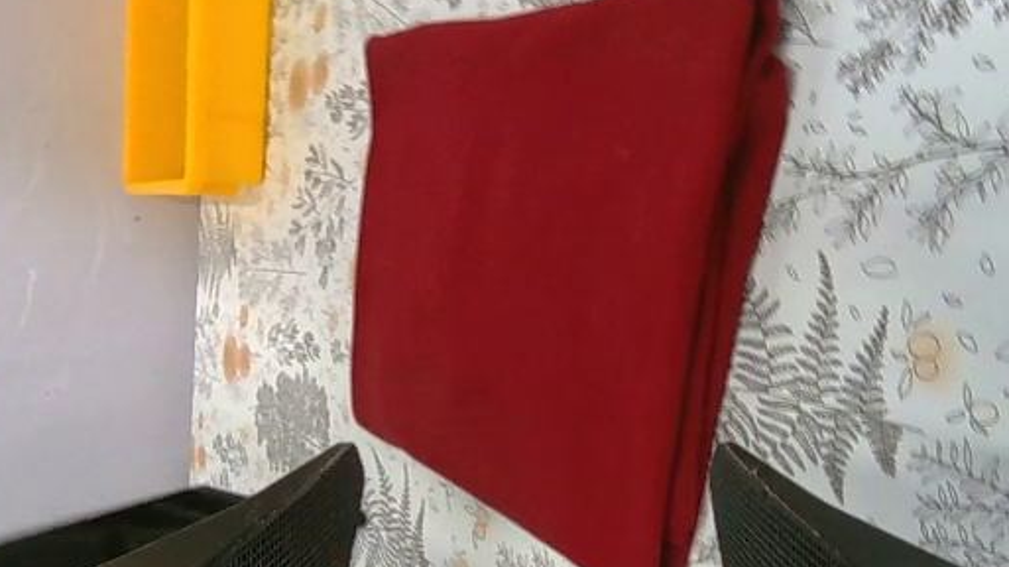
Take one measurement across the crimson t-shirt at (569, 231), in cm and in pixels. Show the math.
True size: about 22.0 cm
Edges: (554, 549), (581, 2)
Size in pixels = sqrt((581 - 554)^2 + (549 - 2)^2) = 548 px
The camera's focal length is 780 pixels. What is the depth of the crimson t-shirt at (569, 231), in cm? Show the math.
Distance from the camera = focal length * true size / size in pixels = 780 * 22.0 / 548 = 31.3 cm
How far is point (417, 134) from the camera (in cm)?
39.5
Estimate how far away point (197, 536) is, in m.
0.098
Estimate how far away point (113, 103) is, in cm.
75.3
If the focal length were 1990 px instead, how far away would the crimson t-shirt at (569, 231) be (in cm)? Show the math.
Distance from the camera = focal length * true size / size in pixels = 1990 * 22.0 / 548 = 79.9 cm
